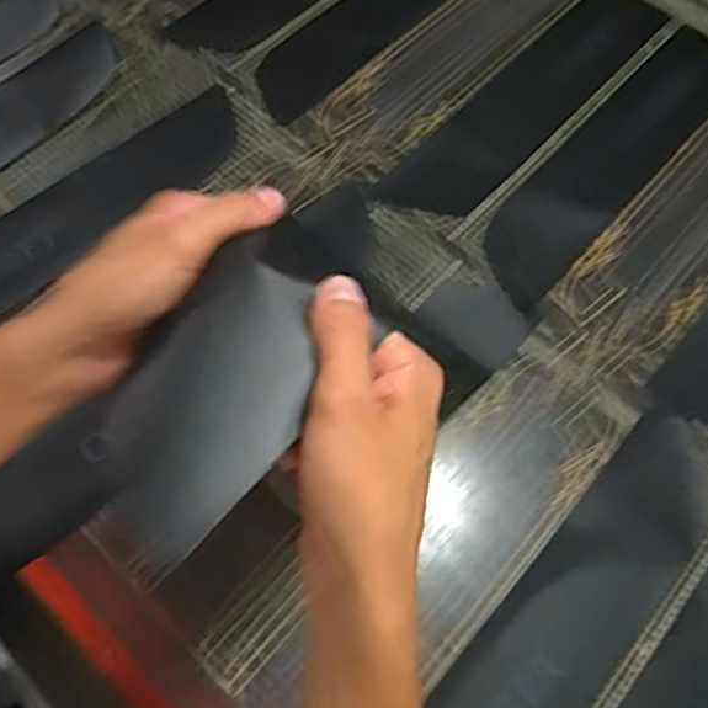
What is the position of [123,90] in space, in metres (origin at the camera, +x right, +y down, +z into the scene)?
(-0.303, -0.346, 0.901)

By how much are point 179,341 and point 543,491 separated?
20.64 inches

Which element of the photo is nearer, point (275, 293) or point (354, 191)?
point (275, 293)

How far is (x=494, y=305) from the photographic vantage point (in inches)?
31.80

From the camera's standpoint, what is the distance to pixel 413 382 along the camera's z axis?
0.29m

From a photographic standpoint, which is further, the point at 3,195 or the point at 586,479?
the point at 3,195

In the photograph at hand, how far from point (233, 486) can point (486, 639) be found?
0.49 meters

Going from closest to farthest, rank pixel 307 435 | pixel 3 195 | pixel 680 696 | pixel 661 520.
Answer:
pixel 307 435 → pixel 680 696 → pixel 661 520 → pixel 3 195

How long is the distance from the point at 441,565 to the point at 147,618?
0.31m

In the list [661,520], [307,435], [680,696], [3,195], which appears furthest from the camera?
[3,195]

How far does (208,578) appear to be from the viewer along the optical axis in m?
0.75

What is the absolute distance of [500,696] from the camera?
649 millimetres

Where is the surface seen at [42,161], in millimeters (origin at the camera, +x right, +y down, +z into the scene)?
(-388, -239, 855)

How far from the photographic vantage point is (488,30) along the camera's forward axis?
1.01 metres

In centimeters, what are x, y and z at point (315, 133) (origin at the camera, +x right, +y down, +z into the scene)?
(-5.0, -28.8, 90.5)

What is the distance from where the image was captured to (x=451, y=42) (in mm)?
990

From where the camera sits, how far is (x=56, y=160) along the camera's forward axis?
86.1 centimetres

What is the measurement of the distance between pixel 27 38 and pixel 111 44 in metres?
0.11

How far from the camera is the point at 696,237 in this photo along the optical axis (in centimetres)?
86.7

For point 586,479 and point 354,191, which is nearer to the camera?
point 586,479

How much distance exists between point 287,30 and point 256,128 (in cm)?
18.4

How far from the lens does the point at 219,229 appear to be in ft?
1.04

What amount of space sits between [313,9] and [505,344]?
0.57m
